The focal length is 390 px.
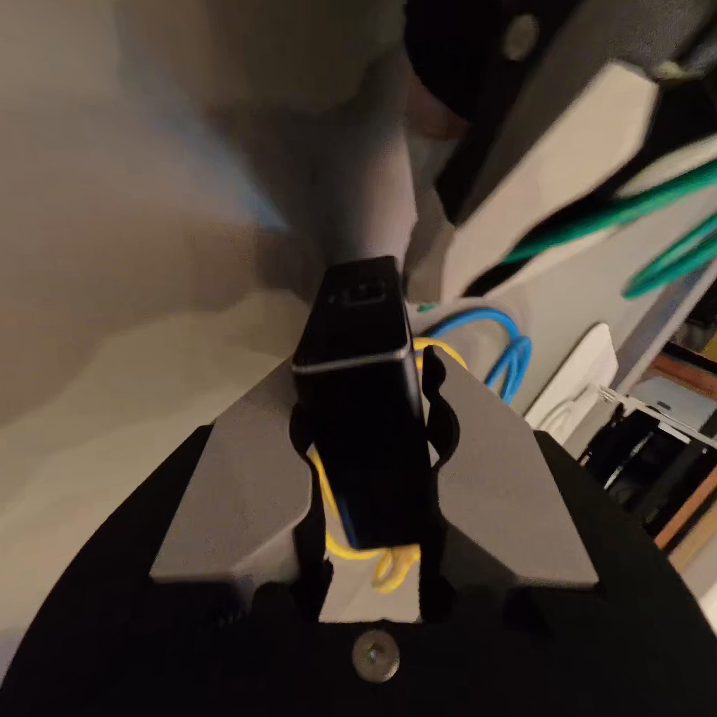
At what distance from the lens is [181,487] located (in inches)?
3.03

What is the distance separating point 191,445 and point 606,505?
86 millimetres

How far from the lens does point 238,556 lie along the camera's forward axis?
63 mm

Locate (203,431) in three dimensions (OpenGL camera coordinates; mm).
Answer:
(-36, -18, -91)

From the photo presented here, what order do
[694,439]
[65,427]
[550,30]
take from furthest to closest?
1. [694,439]
2. [65,427]
3. [550,30]

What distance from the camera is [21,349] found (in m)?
0.110

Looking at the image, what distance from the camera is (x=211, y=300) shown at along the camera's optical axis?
136mm

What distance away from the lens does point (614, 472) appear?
6.484ft

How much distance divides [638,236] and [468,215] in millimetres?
311

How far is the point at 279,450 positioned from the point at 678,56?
0.338ft

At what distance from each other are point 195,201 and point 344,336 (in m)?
0.065

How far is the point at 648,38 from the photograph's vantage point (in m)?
0.063

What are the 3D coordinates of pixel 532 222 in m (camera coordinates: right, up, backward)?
(0.045, 0.034, -0.102)

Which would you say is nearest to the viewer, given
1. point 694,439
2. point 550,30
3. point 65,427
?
point 550,30

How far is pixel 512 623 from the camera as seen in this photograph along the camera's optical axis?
62 mm

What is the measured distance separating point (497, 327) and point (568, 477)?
19.0 cm

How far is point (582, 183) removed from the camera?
3.64 inches

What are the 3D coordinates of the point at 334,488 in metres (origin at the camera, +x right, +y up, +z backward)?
(-0.006, -0.034, -0.098)

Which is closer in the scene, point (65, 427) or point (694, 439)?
point (65, 427)

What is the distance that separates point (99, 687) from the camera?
0.048 meters

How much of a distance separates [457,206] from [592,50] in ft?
0.115

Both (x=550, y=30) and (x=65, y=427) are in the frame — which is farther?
(x=65, y=427)
